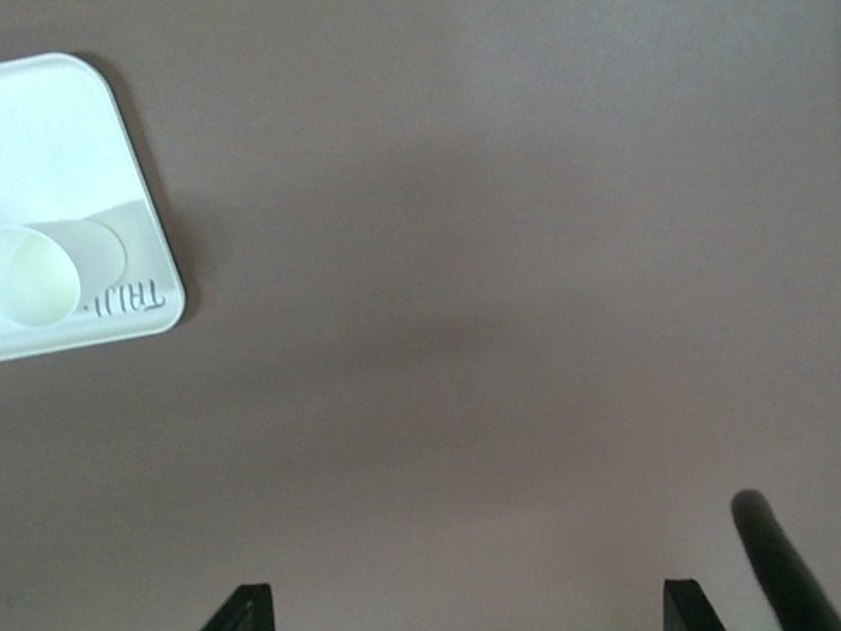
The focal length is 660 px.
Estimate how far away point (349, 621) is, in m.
0.682
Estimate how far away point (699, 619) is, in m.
0.127
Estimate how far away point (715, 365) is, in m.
0.577
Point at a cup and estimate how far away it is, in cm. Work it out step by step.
Position in the image: (31, 271)
Opposite edges: (43, 222), (51, 324)
Size in pixels = √((51 - 43)² + (324 - 222)²) = 102 px
Physical size ≈ 7.4 cm
Depth = focal length × physical size / size in pixels = 660 × 7.4 / 102 = 47.9 cm
